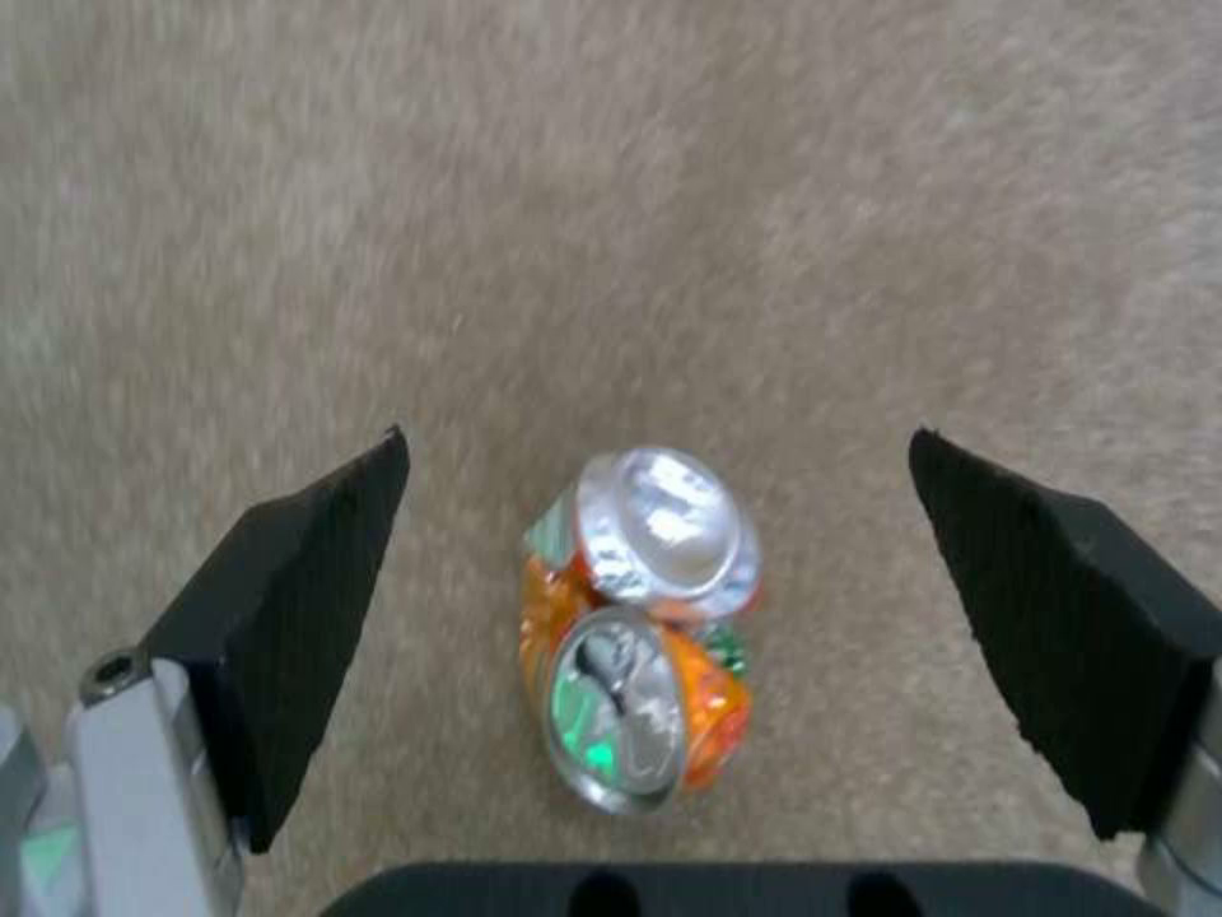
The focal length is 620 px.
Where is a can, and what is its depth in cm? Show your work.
Position in the image: (642, 717)
Endpoints: (553, 658), (716, 773)
Size in the image = sqrt((716 - 553)^2 + (773 - 658)^2) = 199 px
Real size: about 5.7 cm
Distance = focal length * real size / size in the image = 620 * 5.7 / 199 = 17.8 cm
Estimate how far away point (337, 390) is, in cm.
25.5
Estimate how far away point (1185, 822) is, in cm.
7.1
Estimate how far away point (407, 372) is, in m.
0.257
